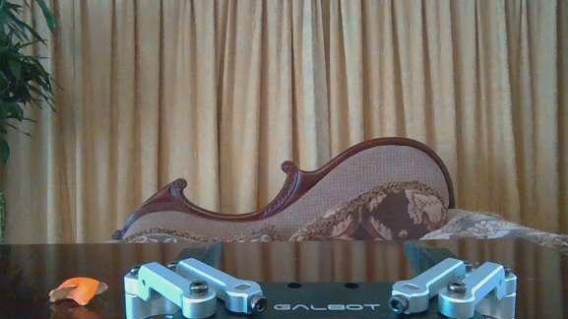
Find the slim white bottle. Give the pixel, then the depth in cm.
slim white bottle not visible
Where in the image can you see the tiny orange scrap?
(78, 290)
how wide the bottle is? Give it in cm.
no bottle in this image
